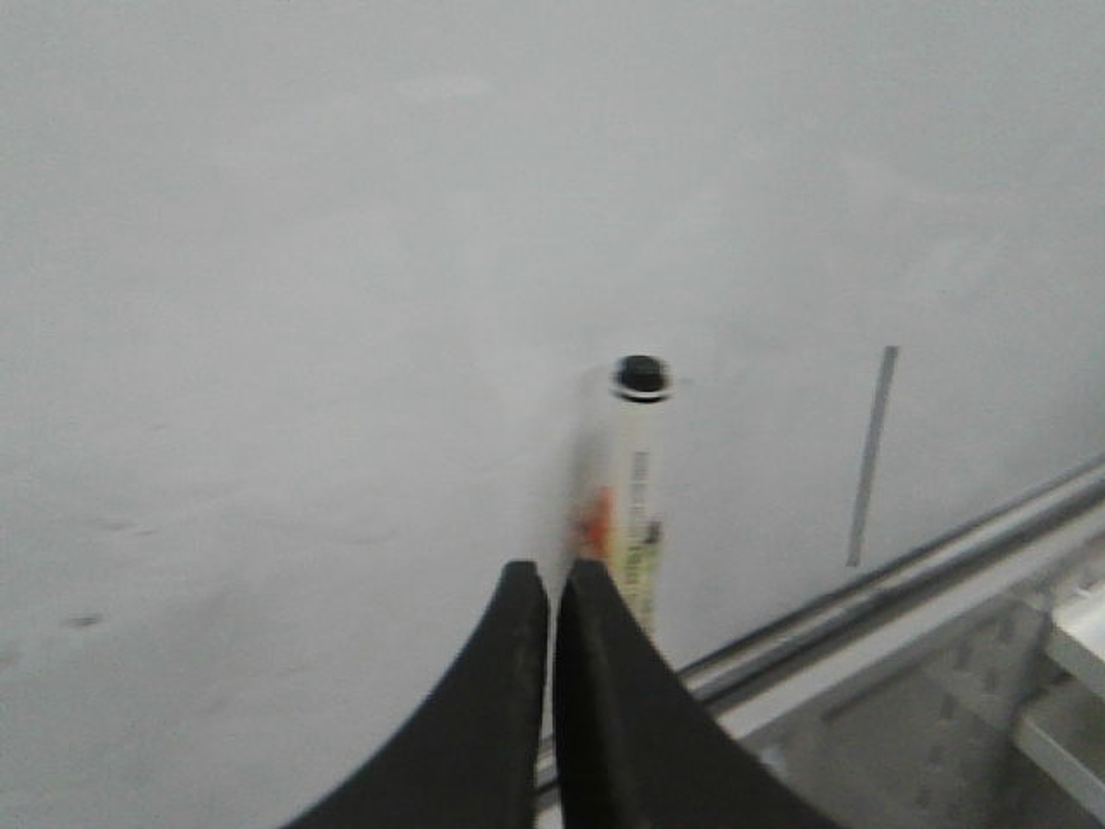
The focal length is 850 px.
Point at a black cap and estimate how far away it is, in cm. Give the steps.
Location: (643, 375)
Edge pixels: (615, 379), (667, 379)
Size in the image = 667 − 615 = 52 px
True size ≈ 1.4 cm
Distance = focal length × true size / size in the image = 850 × 1.4 / 52 = 22.9 cm
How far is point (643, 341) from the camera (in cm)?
24.7
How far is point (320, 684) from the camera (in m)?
0.24
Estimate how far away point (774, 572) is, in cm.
33.6
